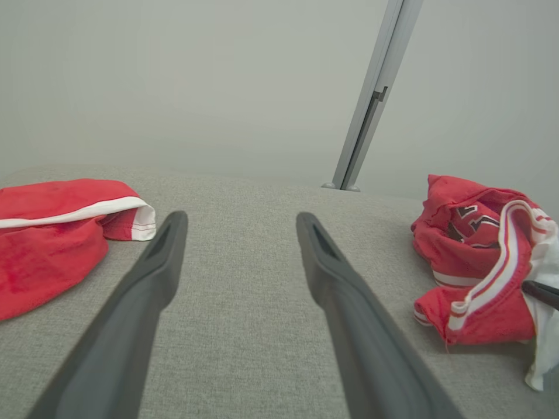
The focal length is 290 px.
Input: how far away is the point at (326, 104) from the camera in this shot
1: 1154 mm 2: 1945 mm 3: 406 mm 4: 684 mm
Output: 4
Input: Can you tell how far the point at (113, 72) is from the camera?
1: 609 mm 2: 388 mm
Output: 1
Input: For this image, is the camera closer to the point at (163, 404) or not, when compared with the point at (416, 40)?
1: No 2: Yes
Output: 2
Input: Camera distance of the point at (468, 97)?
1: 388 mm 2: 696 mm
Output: 2
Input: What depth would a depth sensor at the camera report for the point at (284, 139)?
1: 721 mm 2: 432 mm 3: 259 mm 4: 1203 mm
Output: 1
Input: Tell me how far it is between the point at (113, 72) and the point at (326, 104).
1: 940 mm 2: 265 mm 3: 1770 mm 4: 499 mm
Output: 4
